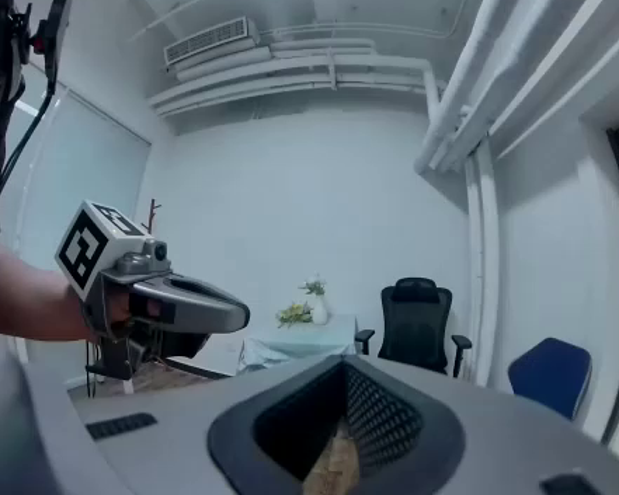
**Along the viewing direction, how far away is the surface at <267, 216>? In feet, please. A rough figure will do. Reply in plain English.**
Estimated at 6 feet.

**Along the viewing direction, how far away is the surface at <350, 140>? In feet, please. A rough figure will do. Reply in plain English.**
Estimated at 6 feet.

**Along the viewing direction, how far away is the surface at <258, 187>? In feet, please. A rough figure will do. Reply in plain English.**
Estimated at 7 feet.

